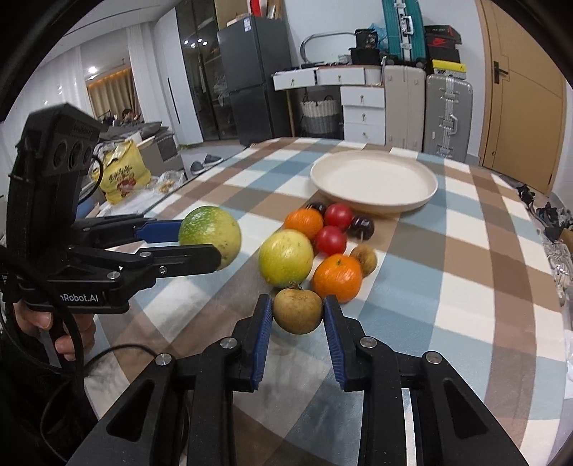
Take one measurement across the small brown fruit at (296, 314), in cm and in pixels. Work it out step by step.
Real span ≈ 2.5 cm
Edge pixels: (295, 334), (299, 289)
Span in pixels = √((299 − 295)² + (334 − 289)²) = 45 px
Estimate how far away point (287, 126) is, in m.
1.928
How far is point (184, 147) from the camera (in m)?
2.883
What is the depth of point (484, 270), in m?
0.173
